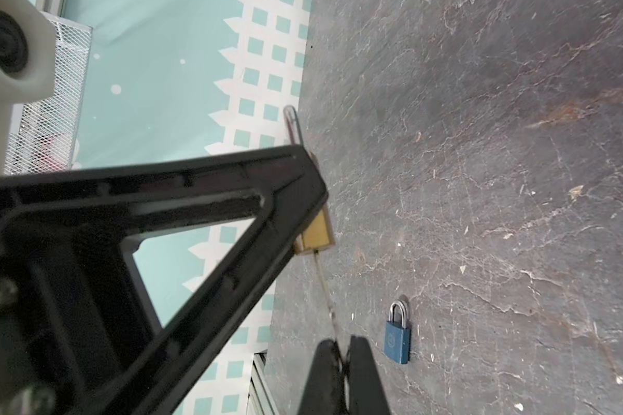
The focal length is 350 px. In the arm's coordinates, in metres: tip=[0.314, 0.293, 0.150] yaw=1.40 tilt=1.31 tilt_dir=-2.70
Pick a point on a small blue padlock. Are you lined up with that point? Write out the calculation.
Small blue padlock: at (396, 332)
Going straight down, the gripper lands at: (341, 364)
Gap right in the picture ≈ -0.161 m, after correcting for the viewing angle (in raw pixels, the point is right of the landing spot)
Gap up in the picture ≈ 0.012 m
Picture right, in the arm's axes = (cos(yaw), sin(yaw)) = (cos(1.40), sin(1.40)) = (0.170, 0.985)
Picture up, in the arm's axes = (-sin(yaw), cos(yaw)) = (-0.985, 0.170)
Move = gap right × picture right + gap up × picture up = -0.161 × (0.170, 0.985) + 0.012 × (-0.985, 0.170) = (-0.039, -0.157) m
Target = tip + move = (0.314, 0.293) + (-0.039, -0.157) = (0.275, 0.136) m
Length of the move = √((-0.039)² + (-0.157)²) = 0.162 m
Lined up (within 0.02 m)? 0.162 ≥ 0.02, so no
